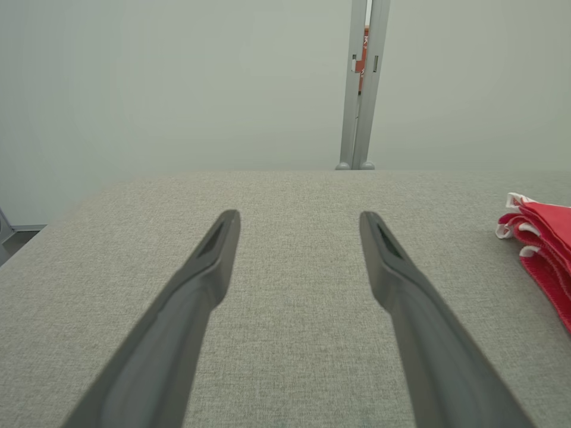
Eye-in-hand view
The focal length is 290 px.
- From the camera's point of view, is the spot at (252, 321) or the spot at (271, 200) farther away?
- the spot at (271, 200)
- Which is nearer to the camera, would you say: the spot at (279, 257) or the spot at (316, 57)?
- the spot at (279, 257)
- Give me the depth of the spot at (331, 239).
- 29.4 cm
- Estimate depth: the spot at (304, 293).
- 24.1 cm
